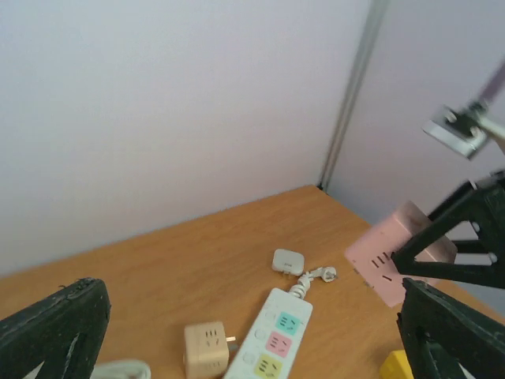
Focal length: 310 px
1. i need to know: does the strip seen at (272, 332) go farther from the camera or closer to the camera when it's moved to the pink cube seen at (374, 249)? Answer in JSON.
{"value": "closer"}
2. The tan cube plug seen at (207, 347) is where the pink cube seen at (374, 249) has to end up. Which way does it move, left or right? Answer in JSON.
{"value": "left"}
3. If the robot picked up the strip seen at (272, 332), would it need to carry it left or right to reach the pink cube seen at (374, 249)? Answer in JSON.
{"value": "right"}
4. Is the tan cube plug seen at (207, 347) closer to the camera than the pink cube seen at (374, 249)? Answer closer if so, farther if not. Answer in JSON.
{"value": "farther"}
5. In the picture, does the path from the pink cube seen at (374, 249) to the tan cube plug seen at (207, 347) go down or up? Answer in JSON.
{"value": "down"}
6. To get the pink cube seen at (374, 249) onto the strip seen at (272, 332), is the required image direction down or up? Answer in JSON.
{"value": "down"}
